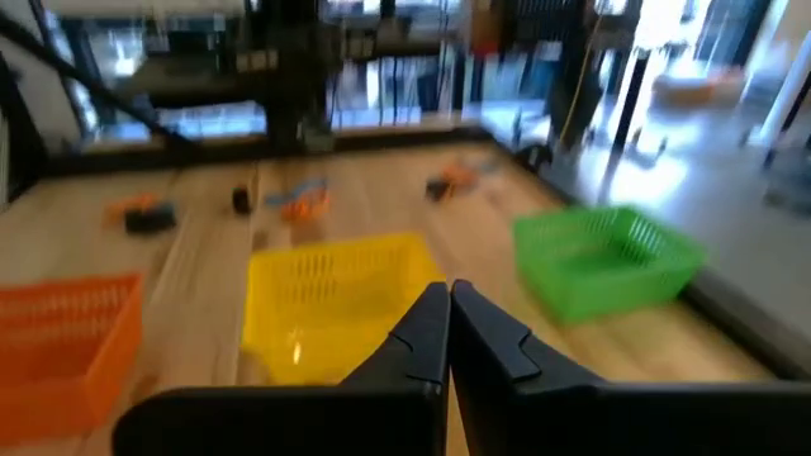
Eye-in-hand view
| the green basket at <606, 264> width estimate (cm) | 16.0 |
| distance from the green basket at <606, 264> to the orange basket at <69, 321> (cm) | 50.3 |
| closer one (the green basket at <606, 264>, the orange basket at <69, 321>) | orange basket |
